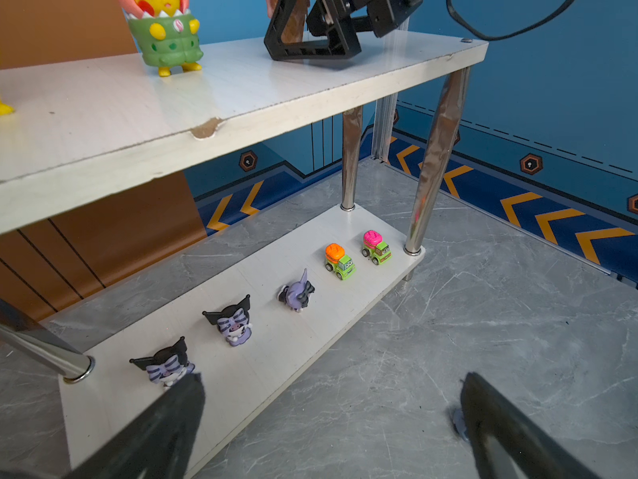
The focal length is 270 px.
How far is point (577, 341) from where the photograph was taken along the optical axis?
1.332 feet

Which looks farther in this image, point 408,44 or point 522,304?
point 522,304

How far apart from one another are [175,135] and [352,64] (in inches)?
5.81

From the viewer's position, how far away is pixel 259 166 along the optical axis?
63.7 centimetres

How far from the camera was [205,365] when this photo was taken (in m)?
0.338

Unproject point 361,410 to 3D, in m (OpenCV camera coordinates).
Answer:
(0.057, 0.211, 0.354)

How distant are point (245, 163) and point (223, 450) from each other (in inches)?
19.18

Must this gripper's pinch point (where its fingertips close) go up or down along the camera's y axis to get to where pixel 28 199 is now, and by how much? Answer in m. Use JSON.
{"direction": "up", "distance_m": 0.062}

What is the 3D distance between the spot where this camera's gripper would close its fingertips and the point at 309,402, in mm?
310

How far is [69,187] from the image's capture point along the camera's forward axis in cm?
10.4

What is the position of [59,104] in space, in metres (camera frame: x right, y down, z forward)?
(-0.139, -0.068, 0.150)

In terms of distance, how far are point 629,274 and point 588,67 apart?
0.407 m

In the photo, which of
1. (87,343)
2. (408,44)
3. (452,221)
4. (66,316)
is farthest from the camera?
(452,221)

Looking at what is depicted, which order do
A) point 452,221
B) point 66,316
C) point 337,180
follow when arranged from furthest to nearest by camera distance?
point 337,180 → point 452,221 → point 66,316

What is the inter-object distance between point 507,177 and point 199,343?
2.413 feet

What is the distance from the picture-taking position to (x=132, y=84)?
175mm

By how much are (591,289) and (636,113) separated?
29.9 centimetres

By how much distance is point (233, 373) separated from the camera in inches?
12.99

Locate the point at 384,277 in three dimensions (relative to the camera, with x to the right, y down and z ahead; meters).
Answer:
(0.105, 0.056, 0.424)

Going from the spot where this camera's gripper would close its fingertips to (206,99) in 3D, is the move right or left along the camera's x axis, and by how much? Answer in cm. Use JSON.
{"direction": "left", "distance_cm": 6.8}

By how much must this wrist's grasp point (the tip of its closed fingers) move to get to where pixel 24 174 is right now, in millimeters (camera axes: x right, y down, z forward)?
(-106, -70, 1)

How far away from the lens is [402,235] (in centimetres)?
48.9

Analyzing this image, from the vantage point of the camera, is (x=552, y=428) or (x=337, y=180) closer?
(x=552, y=428)

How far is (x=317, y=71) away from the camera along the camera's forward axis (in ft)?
0.629

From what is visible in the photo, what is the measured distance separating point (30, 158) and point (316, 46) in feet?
0.557

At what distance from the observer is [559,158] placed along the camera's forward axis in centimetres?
54.2

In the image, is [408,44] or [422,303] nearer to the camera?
[408,44]
